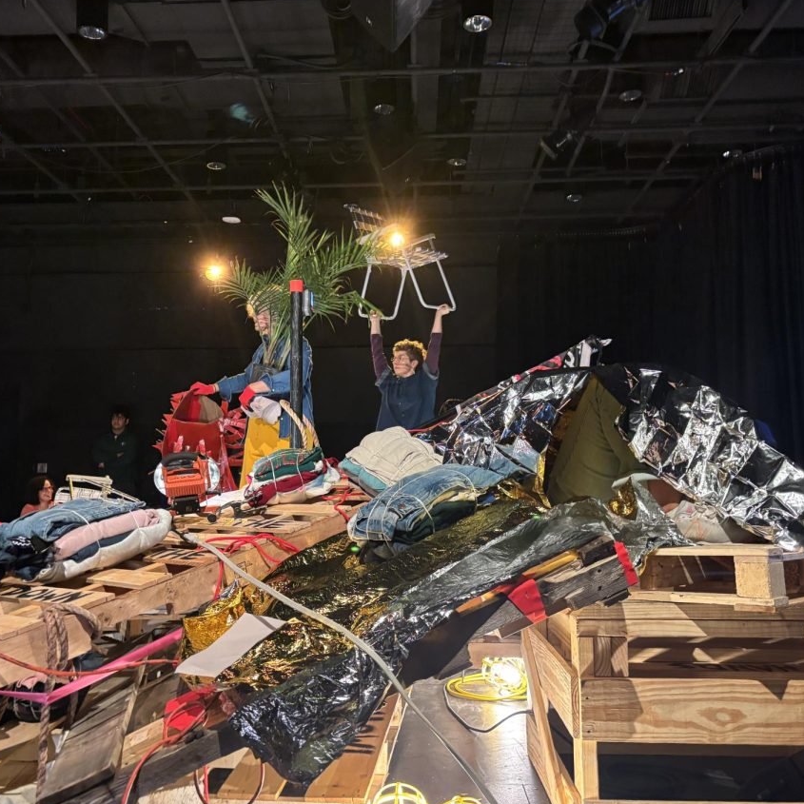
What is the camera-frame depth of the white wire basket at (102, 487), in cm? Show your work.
Opposite edges: (54, 504), (141, 501)
Physical size across the view ≈ 33.0 cm
Apparent size = sqrt((141 - 54)^2 + (504 - 501)^2) = 87 px
Focal length ≈ 710 px
Distance = focal length * physical size / apparent size = 710 * 33.0 / 87 = 269.3 cm
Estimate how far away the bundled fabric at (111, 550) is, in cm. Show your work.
Opposite edges: (37, 573), (169, 532)
Physical size across the view ≈ 35.8 cm
Apparent size = sqrt((169 - 37)^2 + (573 - 532)^2) = 138 px
Distance = focal length * physical size / apparent size = 710 * 35.8 / 138 = 184.2 cm
